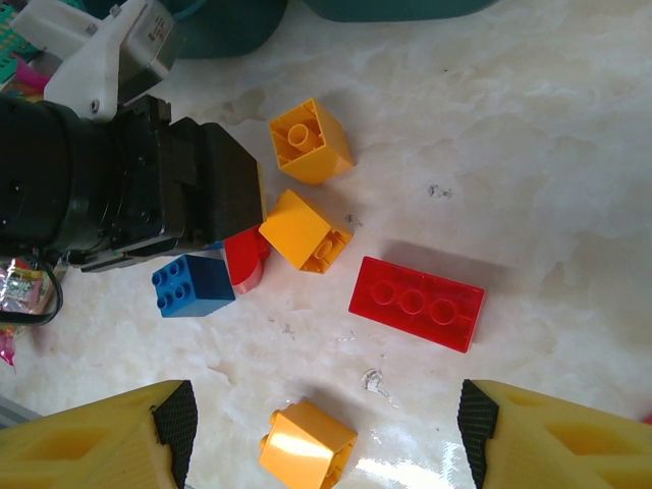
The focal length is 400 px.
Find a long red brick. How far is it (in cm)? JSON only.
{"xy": [416, 303], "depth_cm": 20.4}
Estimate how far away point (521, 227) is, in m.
0.21
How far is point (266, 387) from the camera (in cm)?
26.1
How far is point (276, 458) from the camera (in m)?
0.21
